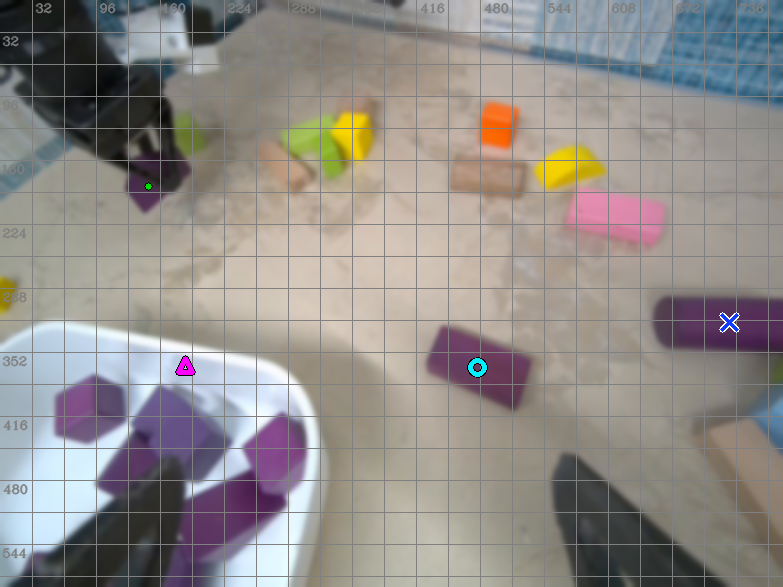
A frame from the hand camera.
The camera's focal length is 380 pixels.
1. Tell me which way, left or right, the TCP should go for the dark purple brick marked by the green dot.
Left.
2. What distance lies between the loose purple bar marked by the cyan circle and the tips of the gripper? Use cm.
15.8 centimeters.
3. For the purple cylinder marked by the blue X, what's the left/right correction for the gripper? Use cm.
Right by 20.3 centimeters.
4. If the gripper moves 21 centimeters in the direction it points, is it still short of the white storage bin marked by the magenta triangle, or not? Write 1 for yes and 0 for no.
0
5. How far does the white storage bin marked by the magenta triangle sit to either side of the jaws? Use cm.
Left by 11.8 centimeters.
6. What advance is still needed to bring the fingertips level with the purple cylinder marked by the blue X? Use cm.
11.7 centimeters.
